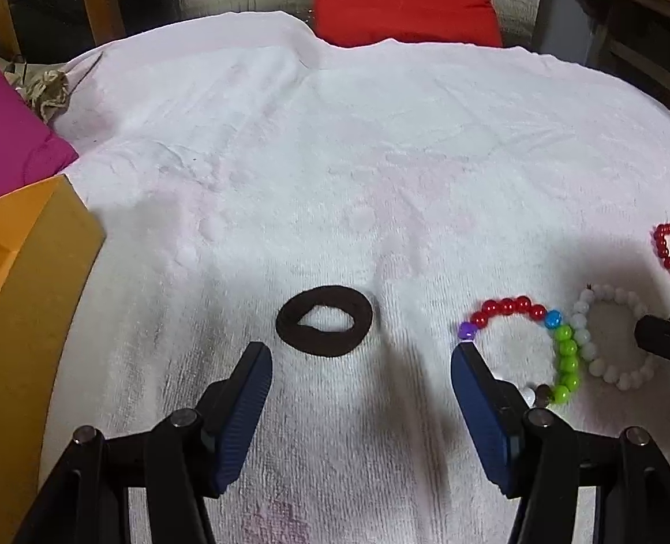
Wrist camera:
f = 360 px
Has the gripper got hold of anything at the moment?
Nothing, as far as I can see.
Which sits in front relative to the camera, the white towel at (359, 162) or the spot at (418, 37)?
white towel at (359, 162)
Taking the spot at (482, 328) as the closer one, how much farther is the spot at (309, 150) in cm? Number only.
10.8
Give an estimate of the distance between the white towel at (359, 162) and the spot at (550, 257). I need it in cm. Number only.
15.0
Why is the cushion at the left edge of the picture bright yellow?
It's actually purple-magenta, not yellow.
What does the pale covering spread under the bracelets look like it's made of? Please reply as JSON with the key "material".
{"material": "fabric"}
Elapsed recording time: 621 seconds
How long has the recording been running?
The recording has been running for 621 seconds.
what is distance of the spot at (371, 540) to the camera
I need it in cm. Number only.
11.4
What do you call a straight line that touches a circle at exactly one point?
It is called a tangent.
